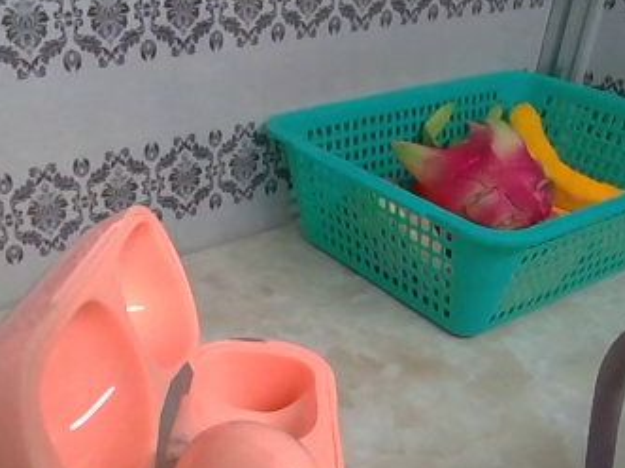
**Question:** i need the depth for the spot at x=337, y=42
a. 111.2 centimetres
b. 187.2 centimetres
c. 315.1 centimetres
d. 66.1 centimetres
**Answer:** d. 66.1 centimetres

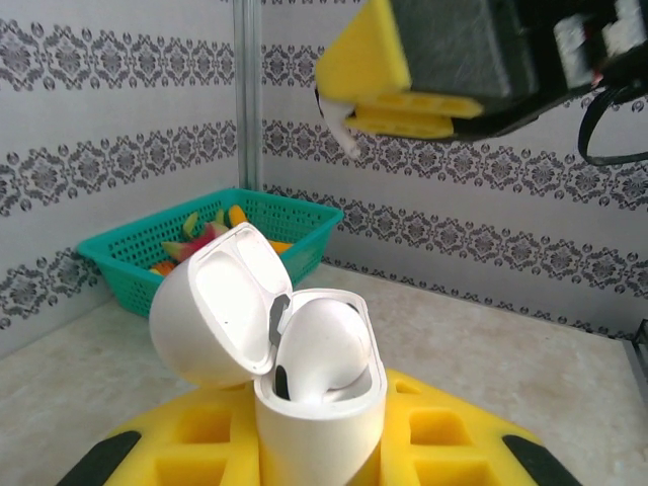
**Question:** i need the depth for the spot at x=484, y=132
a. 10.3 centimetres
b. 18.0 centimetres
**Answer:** b. 18.0 centimetres

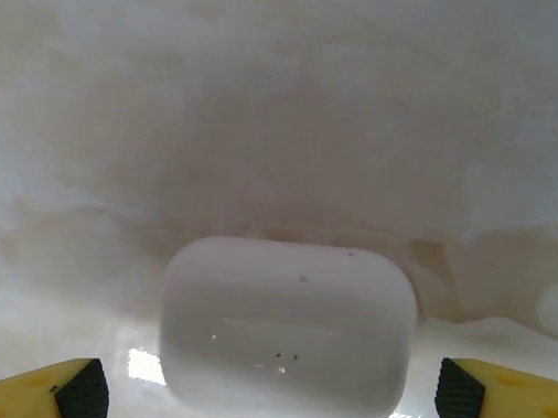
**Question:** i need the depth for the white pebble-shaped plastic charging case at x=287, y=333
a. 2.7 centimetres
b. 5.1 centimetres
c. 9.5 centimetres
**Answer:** c. 9.5 centimetres

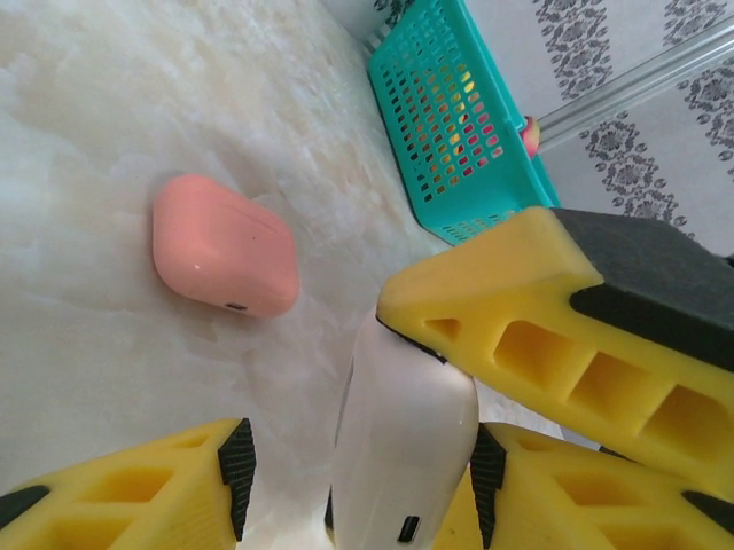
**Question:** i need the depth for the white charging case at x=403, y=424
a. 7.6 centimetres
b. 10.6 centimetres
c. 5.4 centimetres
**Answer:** a. 7.6 centimetres

